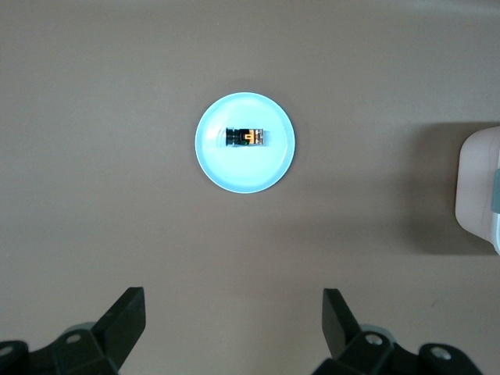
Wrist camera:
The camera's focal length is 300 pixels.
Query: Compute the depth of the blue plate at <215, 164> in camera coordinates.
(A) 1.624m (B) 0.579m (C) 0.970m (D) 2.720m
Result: B
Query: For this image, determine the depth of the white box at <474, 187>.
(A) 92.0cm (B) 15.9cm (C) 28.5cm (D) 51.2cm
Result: D
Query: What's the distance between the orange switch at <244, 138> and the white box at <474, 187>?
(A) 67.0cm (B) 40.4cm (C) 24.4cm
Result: B
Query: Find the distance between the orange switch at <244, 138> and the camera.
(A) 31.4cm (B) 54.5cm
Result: B
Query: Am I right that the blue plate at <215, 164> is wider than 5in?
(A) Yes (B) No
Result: A
